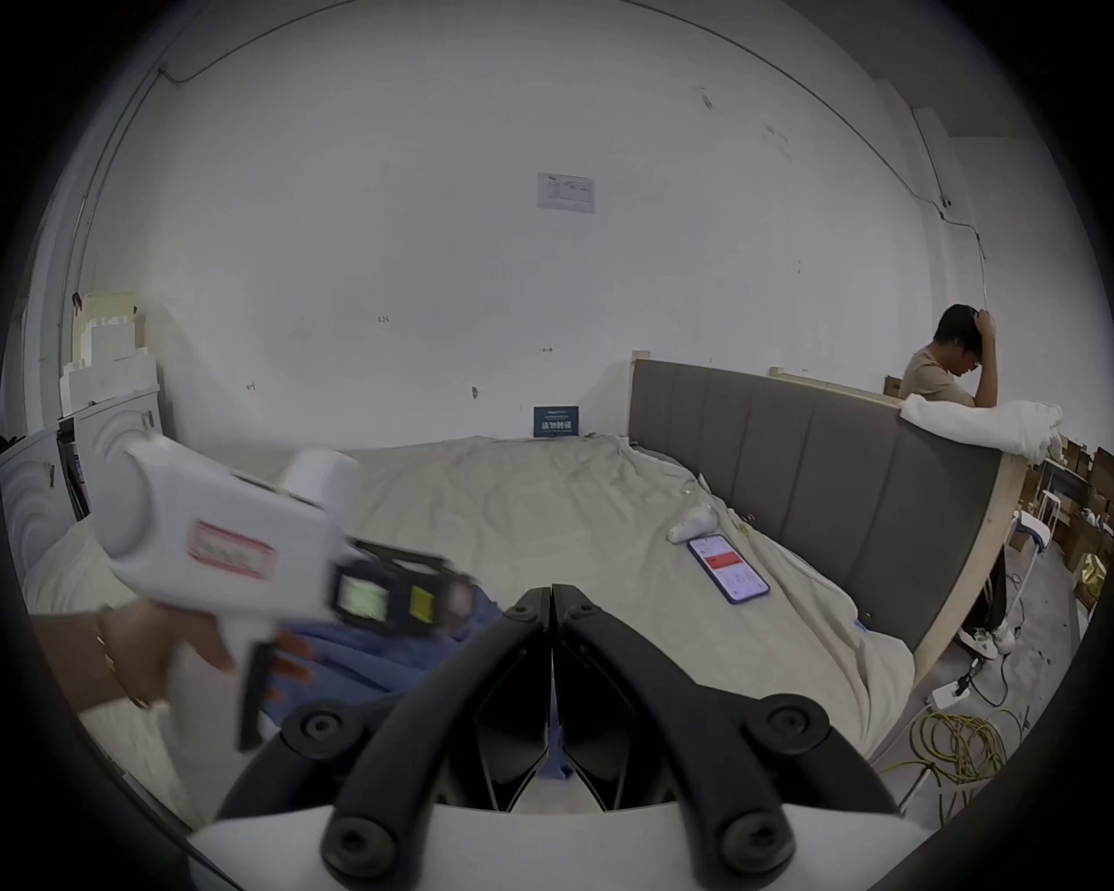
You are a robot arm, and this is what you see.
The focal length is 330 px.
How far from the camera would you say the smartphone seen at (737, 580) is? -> ~44.6 cm
